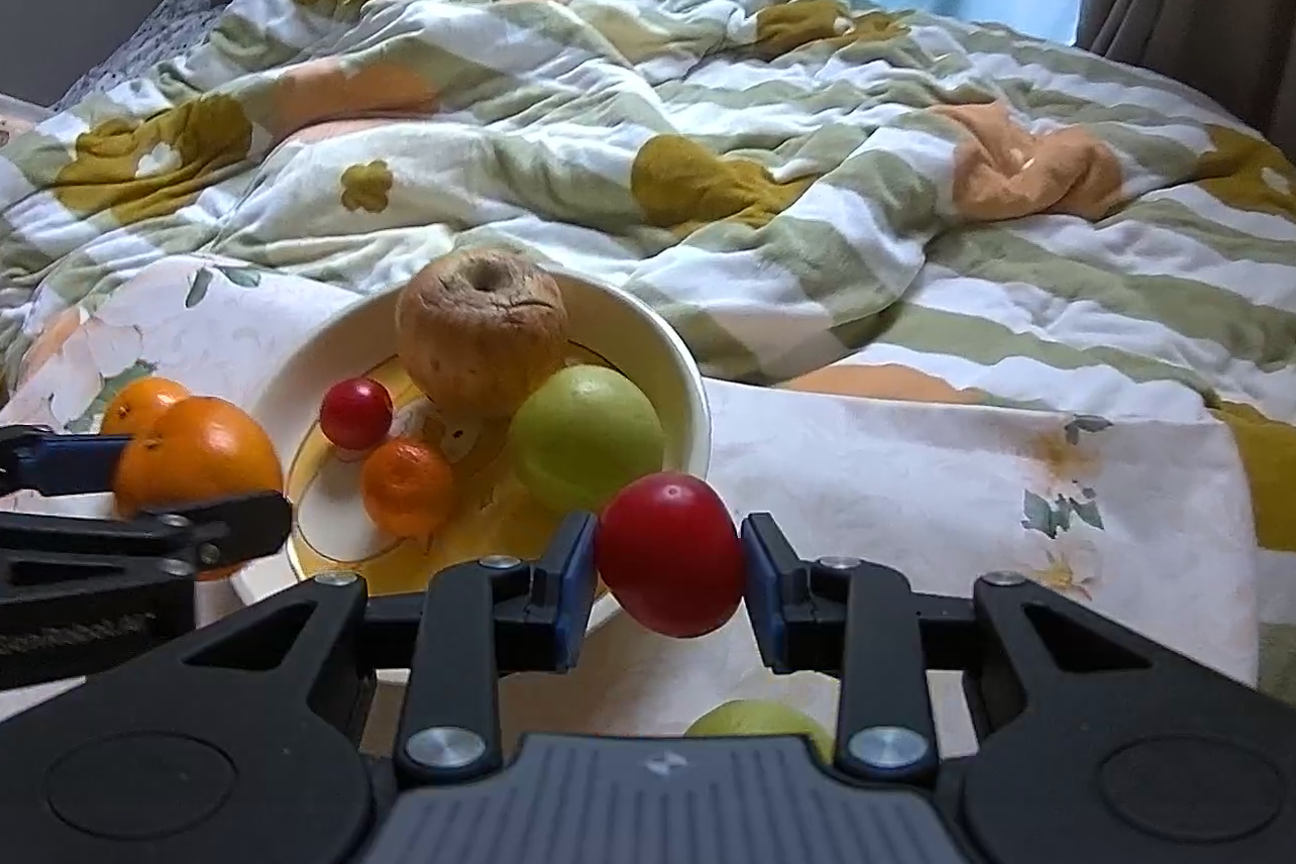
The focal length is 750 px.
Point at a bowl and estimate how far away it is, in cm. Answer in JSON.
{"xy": [616, 329], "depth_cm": 32.2}
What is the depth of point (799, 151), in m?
0.780
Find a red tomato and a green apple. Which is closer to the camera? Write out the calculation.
Red tomato: at (666, 539), depth ≈ 12.8 cm
Green apple: at (588, 434), depth ≈ 25.2 cm
Depths: 12.8 < 25.2
Closer: red tomato
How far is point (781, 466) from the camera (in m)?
0.298
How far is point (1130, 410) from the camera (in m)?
0.456
